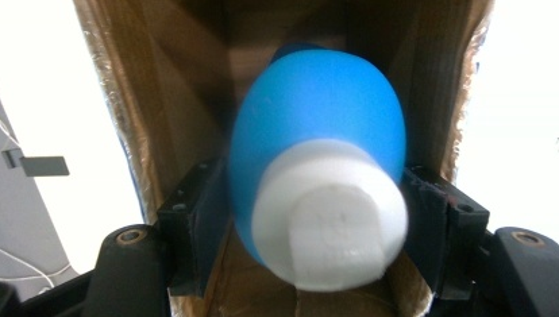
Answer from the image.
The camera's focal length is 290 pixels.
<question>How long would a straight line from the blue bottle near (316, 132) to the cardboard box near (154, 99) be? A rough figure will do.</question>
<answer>~2 in.</answer>
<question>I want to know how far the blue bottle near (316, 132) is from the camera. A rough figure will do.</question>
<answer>~3 in.</answer>
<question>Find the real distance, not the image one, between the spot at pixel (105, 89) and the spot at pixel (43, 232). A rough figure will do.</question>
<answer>~53 in.</answer>
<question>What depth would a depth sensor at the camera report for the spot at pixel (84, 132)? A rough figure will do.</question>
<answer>~11 in.</answer>
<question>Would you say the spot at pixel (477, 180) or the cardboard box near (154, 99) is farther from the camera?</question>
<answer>The spot at pixel (477, 180).</answer>
